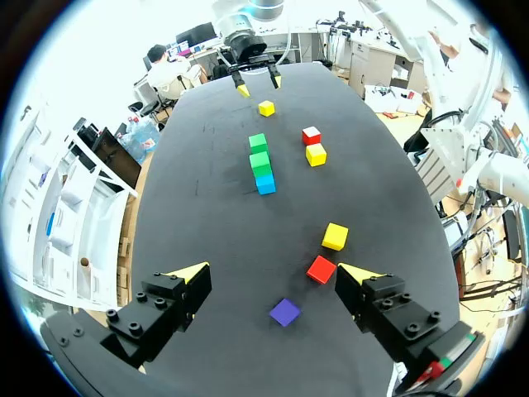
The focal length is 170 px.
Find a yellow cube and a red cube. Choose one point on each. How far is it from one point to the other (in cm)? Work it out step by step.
Yellow cube: at (335, 237), depth ≈ 23.8 cm
Red cube: at (322, 269), depth ≈ 22.0 cm
Offset in the image plane ≈ 4.6 cm
Depth offset = 23.8 - 22.0 = 1.8 cm
Total distance = √(offset in the image plane² + depth offset²) = √(4.6² + 1.8²) = 4.9 cm
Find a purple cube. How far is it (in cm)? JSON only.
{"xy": [285, 312], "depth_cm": 19.9}
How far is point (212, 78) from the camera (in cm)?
184.6
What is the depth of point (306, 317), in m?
0.214
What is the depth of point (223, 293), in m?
0.246
